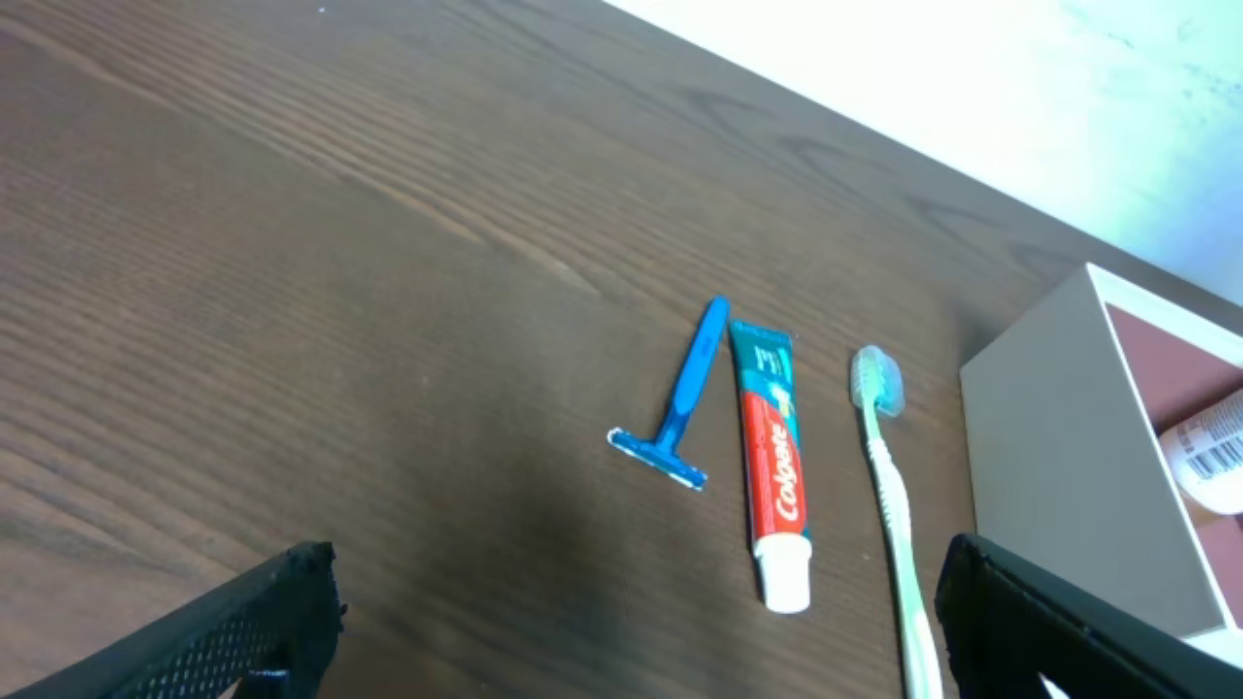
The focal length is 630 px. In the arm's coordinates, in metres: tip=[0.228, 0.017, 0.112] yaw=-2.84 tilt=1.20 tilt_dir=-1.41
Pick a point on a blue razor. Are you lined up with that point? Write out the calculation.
Blue razor: pixel (680, 397)
Going straight down, the gripper lands: below the image
Offset right in the image ≈ 0.069 m
Offset up in the image ≈ 0.136 m
Image right, in the arm's axes = (cos(yaw), sin(yaw)) = (cos(-2.84), sin(-2.84)) = (-0.955, -0.297)
Image up, in the arm's axes = (-sin(yaw), cos(yaw)) = (0.297, -0.955)
Move = offset right * image right + offset up * image up = 0.069 * (-0.955, -0.297) + 0.136 * (0.297, -0.955) = (-0.026, -0.150) m
Goal = tip + move = (0.228, 0.017) + (-0.026, -0.150) = (0.202, -0.133) m
Distance to move = sqrt((-0.026)^2 + (-0.150)^2) = 0.152 m
Lined up (within 0.02 m)? 0.152 >= 0.02, so no
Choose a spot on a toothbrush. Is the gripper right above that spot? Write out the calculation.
Toothbrush: pixel (886, 484)
Going straight down, the gripper lands: below the image
Offset right in the image ≈ 0.173 m
Offset up in the image ≈ 0.112 m
Image right, in the arm's axes = (cos(yaw), sin(yaw)) = (cos(-2.84), sin(-2.84)) = (-0.955, -0.297)
Image up, in the arm's axes = (-sin(yaw), cos(yaw)) = (0.297, -0.955)
Move = offset right * image right + offset up * image up = 0.173 * (-0.955, -0.297) + 0.112 * (0.297, -0.955) = (-0.132, -0.158) m
Goal = tip + move = (0.228, 0.017) + (-0.132, -0.158) = (0.096, -0.141) m
Distance to move = sqrt((-0.132)^2 + (-0.158)^2) = 0.206 m
Lined up (within 0.02 m)? 0.206 >= 0.02, so no
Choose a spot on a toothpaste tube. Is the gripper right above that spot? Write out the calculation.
Toothpaste tube: pixel (772, 463)
Going straight down, the gripper lands: below the image
Offset right in the image ≈ 0.105 m
Offset up in the image ≈ 0.103 m
Image right, in the arm's axes = (cos(yaw), sin(yaw)) = (cos(-2.84), sin(-2.84)) = (-0.955, -0.297)
Image up, in the arm's axes = (-sin(yaw), cos(yaw)) = (0.297, -0.955)
Move = offset right * image right + offset up * image up = 0.105 * (-0.955, -0.297) + 0.103 * (0.297, -0.955) = (-0.070, -0.130) m
Goal = tip + move = (0.228, 0.017) + (-0.070, -0.130) = (0.158, -0.113) m
Distance to move = sqrt((-0.070)^2 + (-0.130)^2) = 0.148 m
Lined up (within 0.02 m)? 0.148 >= 0.02, so no
